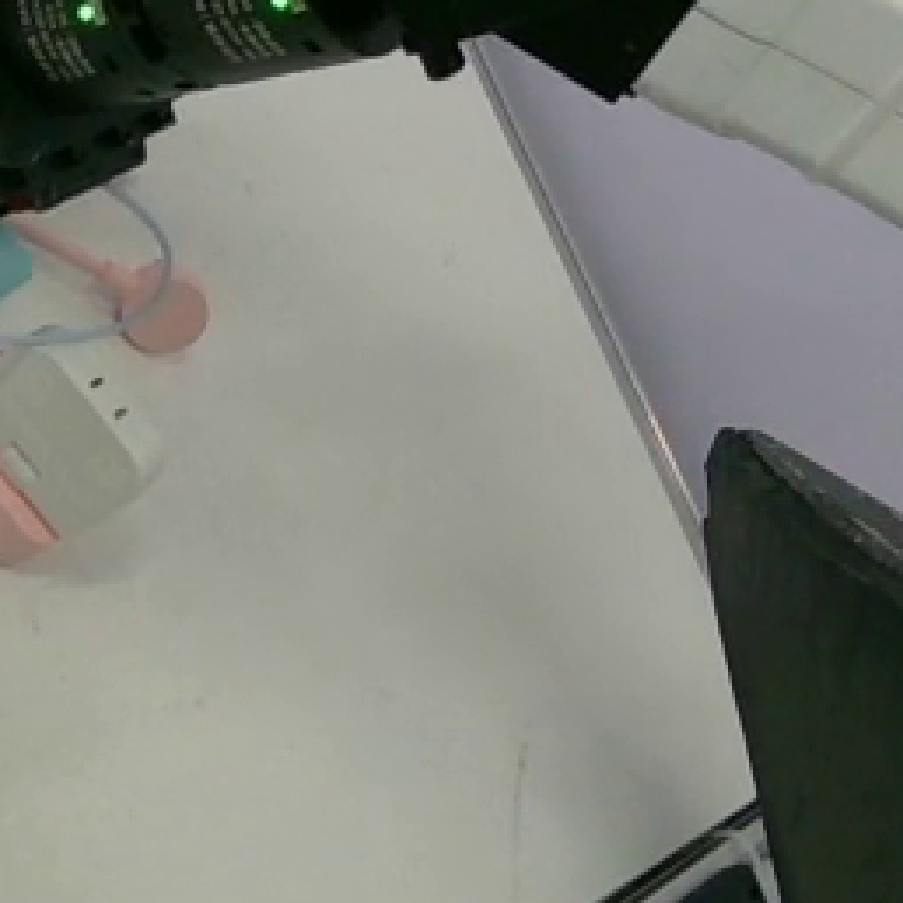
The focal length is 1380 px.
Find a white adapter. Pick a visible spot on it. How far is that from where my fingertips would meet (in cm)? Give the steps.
Where the fingertips would meet: at (307, 452), depth ≈ 14.9 cm
White adapter: at (61, 421), depth ≈ 45.2 cm
Forward = object depth - fingertip depth = 45.2 - 14.9 = 30.3 cm
Right of the fingertips ≈ -9.3 cm
Down from the fingertips ≈ 2.6 cm
Straight-line distance = √(forward² + right² + down²) = √(30.3² + (-9.3)² + 2.6²) = 31.8 cm
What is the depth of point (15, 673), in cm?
47.5
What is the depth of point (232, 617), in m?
0.56
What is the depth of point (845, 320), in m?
0.85
